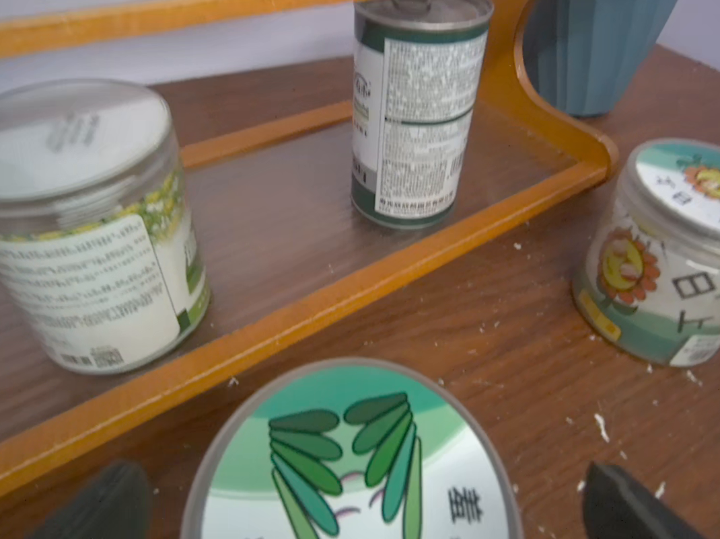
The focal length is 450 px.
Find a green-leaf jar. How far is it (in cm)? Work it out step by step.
Location: (342, 476)
Endpoints: (198, 470), (503, 470)
Span in pixels = 503 - 198 = 305 px
Actual span ≈ 8.0 cm
Distance = focal length * actual span / span in pixels = 450 * 8.0 / 305 = 11.8 cm
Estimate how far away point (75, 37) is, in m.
0.144
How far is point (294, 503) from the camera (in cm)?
11.2
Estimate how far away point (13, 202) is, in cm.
15.2
